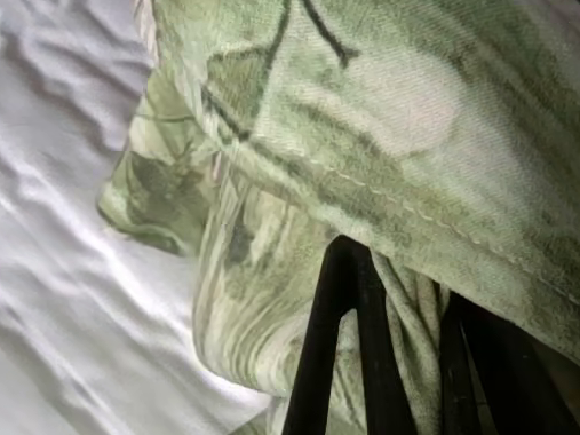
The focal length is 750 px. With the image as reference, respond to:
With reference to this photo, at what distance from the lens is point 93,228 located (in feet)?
1.57

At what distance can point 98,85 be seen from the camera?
0.54 meters

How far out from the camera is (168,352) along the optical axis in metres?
0.44

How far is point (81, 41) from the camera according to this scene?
0.56 metres

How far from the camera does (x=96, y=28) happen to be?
0.56 meters

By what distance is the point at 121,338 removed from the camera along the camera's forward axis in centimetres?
44.5

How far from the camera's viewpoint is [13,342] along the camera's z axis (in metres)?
0.44

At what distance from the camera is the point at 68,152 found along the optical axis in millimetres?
506

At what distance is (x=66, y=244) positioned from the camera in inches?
18.70
